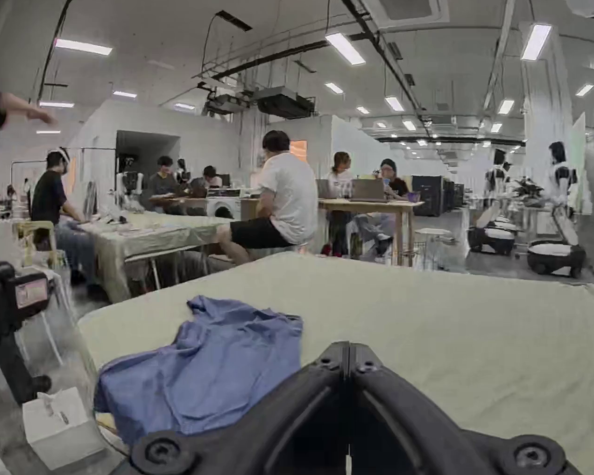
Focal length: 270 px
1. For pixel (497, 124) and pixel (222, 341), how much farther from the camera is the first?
approx. 5.51 meters
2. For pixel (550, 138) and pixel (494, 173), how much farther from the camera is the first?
approx. 0.60 meters
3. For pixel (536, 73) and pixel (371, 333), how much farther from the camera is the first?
approx. 2.71 meters
